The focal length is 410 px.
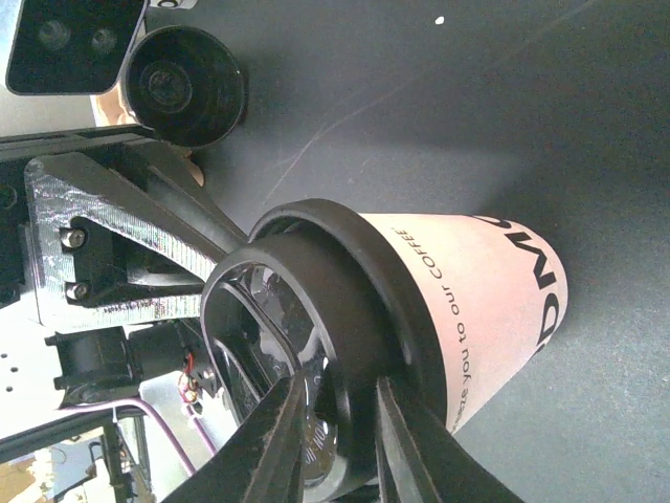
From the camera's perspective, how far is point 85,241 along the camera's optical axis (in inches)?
5.68

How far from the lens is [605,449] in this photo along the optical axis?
163 millimetres

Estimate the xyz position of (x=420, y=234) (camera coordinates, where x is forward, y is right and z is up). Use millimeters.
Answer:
(116, 25, 5)

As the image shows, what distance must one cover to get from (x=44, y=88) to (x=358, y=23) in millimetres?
162

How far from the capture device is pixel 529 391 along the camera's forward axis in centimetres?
18.4

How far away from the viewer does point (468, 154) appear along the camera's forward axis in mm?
189

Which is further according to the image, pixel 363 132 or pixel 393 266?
pixel 363 132

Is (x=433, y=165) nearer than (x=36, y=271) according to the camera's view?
No

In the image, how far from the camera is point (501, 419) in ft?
0.648

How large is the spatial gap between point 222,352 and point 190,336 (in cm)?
39.9

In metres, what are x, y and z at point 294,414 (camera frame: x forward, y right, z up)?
(0.073, -0.006, -0.029)

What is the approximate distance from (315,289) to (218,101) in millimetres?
313

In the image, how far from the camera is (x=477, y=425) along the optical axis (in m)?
0.208

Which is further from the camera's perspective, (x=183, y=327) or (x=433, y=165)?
(x=183, y=327)

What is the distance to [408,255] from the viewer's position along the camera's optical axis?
0.336 feet

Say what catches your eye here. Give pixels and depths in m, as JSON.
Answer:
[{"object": "printed cup wall", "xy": [471, 304], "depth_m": 0.106}]

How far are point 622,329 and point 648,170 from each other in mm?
58

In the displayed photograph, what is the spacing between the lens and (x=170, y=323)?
51.6cm
